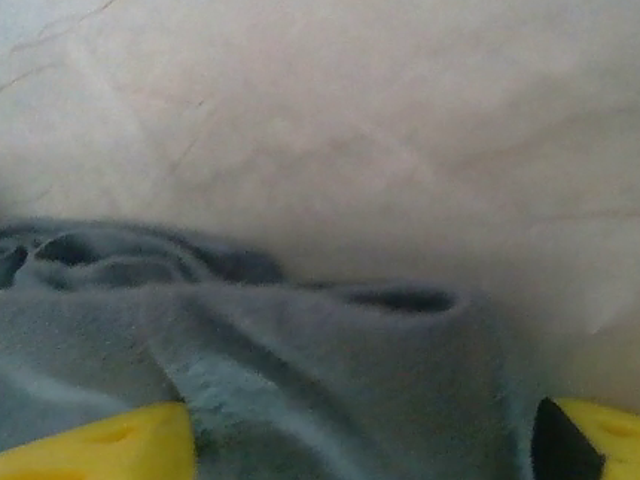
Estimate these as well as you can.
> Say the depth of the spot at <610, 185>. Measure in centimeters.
Roughly 7 cm from the viewpoint.
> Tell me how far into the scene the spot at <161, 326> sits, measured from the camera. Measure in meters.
Estimated at 0.10 m.
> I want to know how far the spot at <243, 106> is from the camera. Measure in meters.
Depth: 0.11 m.
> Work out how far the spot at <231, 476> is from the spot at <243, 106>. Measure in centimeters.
That's roughly 6 cm.
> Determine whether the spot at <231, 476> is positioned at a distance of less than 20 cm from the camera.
Yes
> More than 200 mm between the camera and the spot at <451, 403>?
No
